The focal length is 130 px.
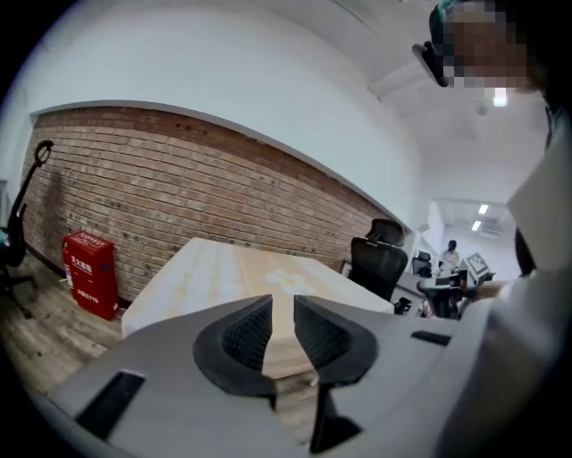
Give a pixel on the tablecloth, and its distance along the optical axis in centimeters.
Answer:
[232,278], 38.1 centimeters

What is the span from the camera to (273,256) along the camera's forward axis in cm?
75.1

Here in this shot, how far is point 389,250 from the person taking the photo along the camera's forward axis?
80.4 cm

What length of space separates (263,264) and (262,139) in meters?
0.75

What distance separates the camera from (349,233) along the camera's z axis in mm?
1307

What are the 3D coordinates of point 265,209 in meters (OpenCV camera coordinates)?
(-0.135, -0.130, 0.929)

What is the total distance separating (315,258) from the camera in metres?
1.17

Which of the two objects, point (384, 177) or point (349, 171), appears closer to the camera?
point (349, 171)

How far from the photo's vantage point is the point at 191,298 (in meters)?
0.24

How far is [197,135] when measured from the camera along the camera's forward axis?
2.194 ft

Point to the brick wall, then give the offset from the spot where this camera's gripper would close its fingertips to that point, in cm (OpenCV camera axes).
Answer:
(179,179), offset (-65.7, -35.4, 56.8)

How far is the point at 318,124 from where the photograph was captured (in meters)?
0.84

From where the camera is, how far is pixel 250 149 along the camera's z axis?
2.695 feet

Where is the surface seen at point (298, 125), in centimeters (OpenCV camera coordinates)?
(9.3, -69.8, 78.7)

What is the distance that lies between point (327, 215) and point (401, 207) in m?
1.30

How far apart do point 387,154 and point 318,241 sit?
1.34m

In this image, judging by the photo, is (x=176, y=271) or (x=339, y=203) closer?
(x=176, y=271)

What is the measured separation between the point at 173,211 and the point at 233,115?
67.6 centimetres

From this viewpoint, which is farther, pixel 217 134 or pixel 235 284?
pixel 217 134
